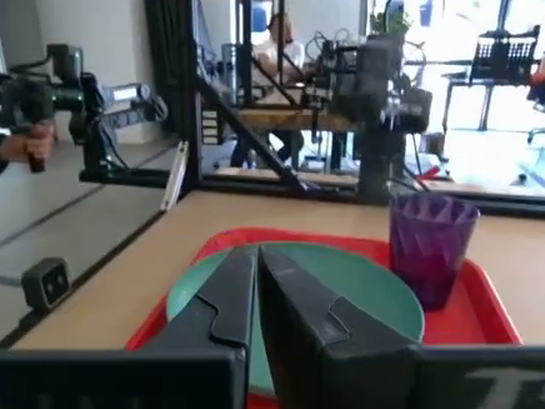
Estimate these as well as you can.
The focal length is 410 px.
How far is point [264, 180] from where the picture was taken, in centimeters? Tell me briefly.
The estimated depth of point [264, 180] from the camera is 96.0 centimeters.
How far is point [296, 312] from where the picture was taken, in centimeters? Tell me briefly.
The estimated depth of point [296, 312] from the camera is 7.1 centimeters.
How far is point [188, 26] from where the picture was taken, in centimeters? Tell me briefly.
The estimated depth of point [188, 26] from the camera is 77.5 centimeters.
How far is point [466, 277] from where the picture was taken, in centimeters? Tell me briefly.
The estimated depth of point [466, 277] from the camera is 56.6 centimeters.
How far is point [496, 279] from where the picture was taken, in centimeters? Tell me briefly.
The estimated depth of point [496, 279] from the camera is 60.6 centimeters.
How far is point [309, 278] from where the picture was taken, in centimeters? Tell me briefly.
The estimated depth of point [309, 278] from the camera is 8.5 centimeters.
